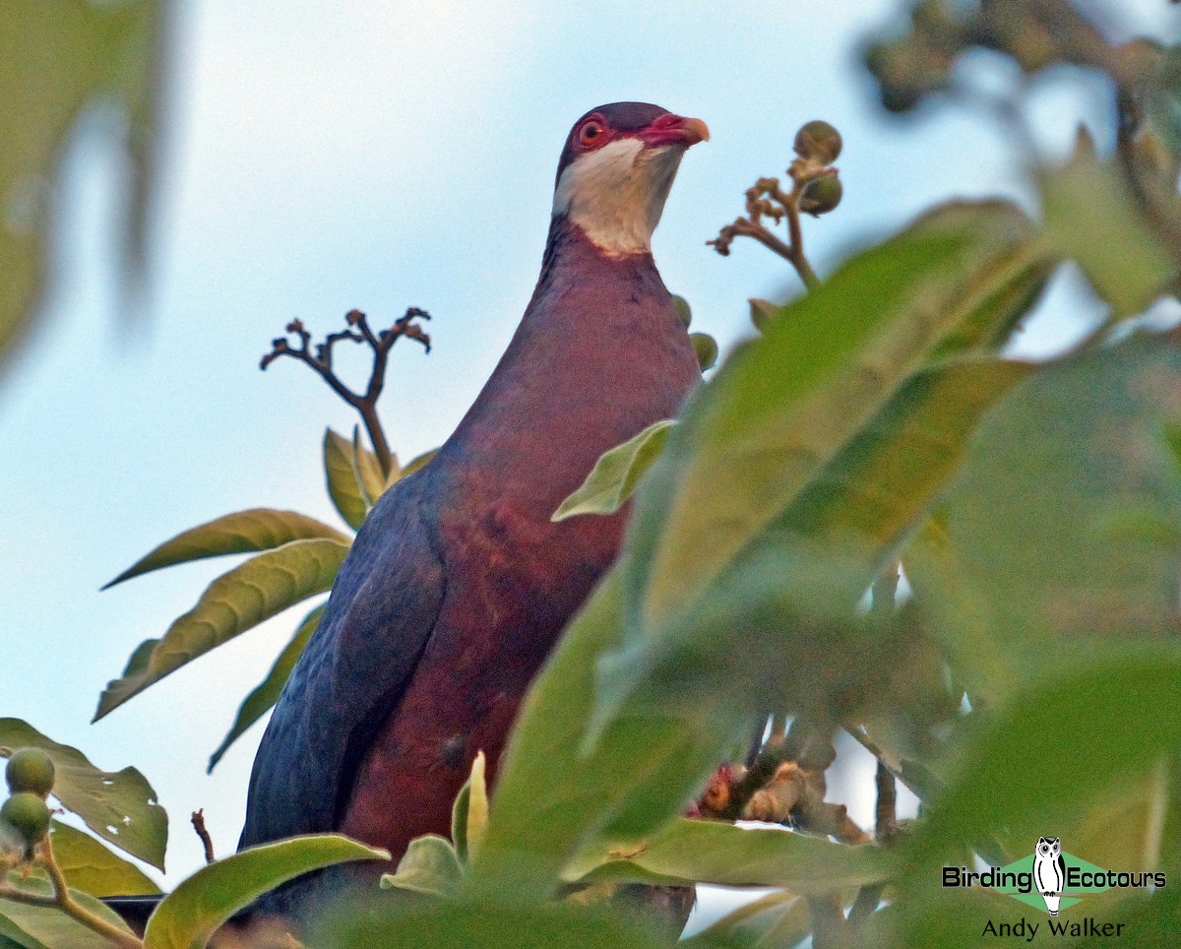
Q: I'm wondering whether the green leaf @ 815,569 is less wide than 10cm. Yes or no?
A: Yes.
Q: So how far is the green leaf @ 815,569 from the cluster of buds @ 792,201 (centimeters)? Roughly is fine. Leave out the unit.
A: 35
